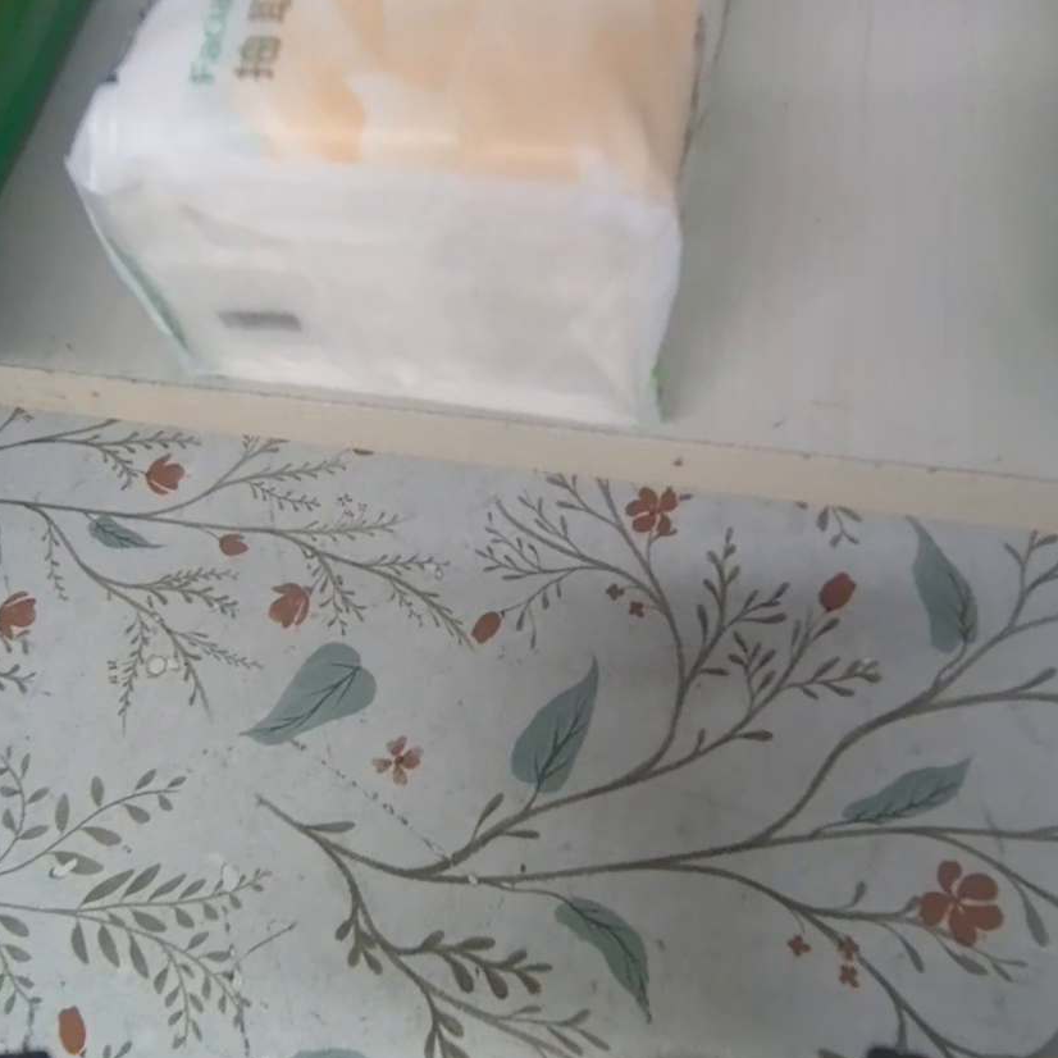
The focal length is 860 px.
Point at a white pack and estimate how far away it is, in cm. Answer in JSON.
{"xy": [383, 141], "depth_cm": 11.1}
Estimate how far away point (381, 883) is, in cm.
20.1
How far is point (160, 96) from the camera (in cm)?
11.8
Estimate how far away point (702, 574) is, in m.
0.215
